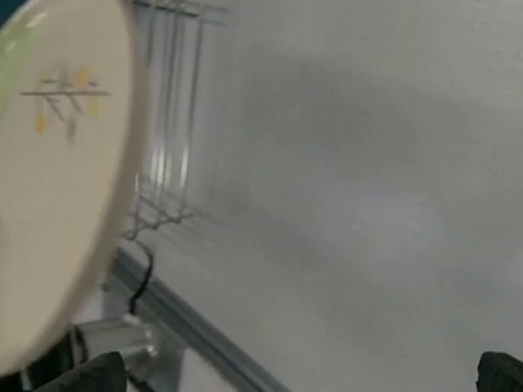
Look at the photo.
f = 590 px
If the held plate @ (44, 164) were slid straight up to the top edge of the photo, would it still be in the right half? no
To push the held plate @ (44, 164) off the farther of the photo's left and right edges, which side of it do I poke, left or right? left
